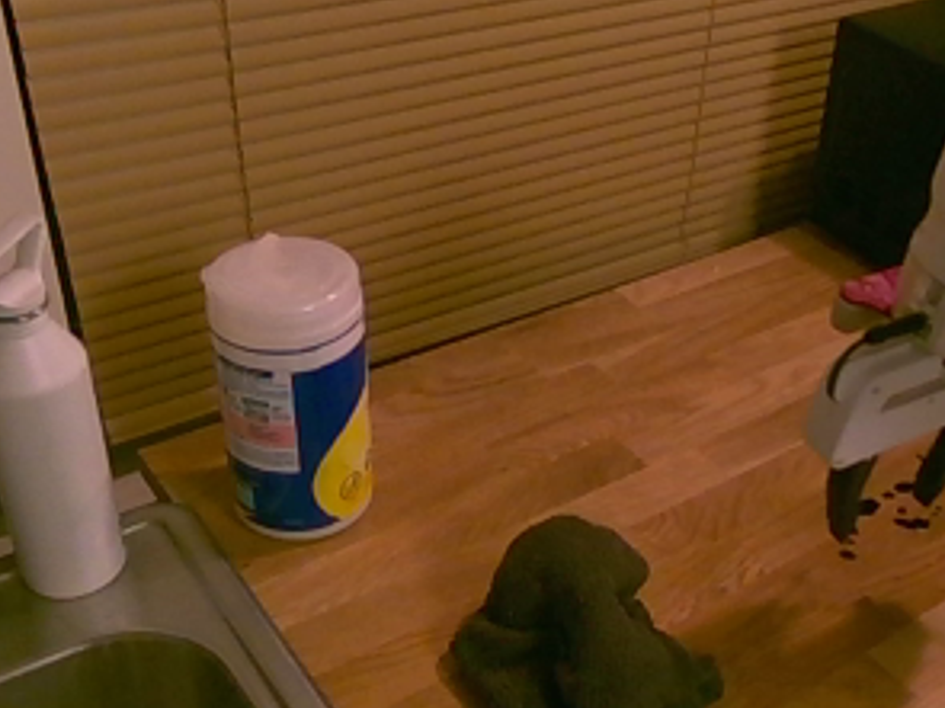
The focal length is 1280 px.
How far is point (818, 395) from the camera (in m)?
0.781
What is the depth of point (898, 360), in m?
0.767
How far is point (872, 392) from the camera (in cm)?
76.1
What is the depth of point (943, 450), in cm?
90.0
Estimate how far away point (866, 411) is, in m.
0.770
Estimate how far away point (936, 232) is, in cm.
74.7
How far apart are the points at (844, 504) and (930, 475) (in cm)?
9.5
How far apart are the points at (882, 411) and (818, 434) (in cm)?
4.1
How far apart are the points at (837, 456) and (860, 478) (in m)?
0.058
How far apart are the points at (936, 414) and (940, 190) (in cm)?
16.3
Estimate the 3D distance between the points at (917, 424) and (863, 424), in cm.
5.8
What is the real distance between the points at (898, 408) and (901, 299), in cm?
6.8
